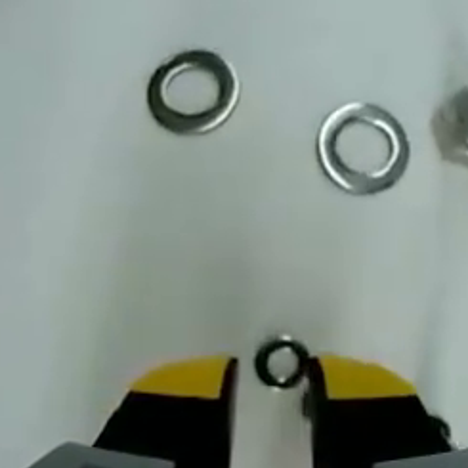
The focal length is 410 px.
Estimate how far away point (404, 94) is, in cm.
15.5
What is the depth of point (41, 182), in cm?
14.3
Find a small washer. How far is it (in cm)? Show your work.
Pixel: (178, 123)
Edge pixels: (148, 91), (237, 91)
Size in pixels = 237 - 148 = 89 px
Actual size ≈ 3.5 cm
Depth = focal length * actual size / size in pixels = 410 * 3.5 / 89 = 16.1 cm
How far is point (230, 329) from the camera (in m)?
0.131
